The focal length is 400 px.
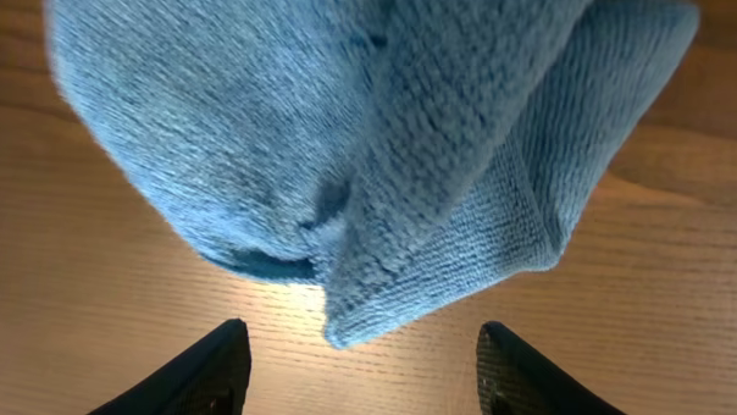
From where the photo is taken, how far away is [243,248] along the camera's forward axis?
145 millimetres

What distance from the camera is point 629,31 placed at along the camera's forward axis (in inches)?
4.32

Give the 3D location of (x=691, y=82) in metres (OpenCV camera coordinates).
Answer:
(0.098, -0.038, 0.121)

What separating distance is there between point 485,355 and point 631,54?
0.303ft

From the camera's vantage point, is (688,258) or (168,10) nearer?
(168,10)

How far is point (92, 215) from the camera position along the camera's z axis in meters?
0.166

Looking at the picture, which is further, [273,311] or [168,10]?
[273,311]

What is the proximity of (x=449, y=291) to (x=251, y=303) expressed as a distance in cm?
9.3

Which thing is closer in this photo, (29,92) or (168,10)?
(168,10)

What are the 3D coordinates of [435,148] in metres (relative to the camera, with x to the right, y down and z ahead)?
(0.018, -0.016, 0.106)

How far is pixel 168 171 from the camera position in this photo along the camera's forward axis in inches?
5.15

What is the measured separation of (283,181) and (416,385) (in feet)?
0.375

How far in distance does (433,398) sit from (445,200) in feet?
0.383

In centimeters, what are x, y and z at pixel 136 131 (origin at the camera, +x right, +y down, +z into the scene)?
(-7.6, -2.5, 12.7)

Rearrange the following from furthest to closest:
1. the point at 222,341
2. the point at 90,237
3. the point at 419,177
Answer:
the point at 90,237 > the point at 419,177 > the point at 222,341

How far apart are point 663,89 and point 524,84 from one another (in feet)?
0.181

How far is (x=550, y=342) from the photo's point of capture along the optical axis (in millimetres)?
164

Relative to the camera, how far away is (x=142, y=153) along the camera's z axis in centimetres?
12.9

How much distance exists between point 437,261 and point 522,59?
0.200 feet

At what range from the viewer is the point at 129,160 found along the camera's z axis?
0.130 metres

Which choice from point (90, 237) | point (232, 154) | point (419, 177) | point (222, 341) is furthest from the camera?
point (90, 237)

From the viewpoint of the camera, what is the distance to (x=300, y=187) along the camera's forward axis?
0.137 meters

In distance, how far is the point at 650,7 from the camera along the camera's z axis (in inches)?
4.29
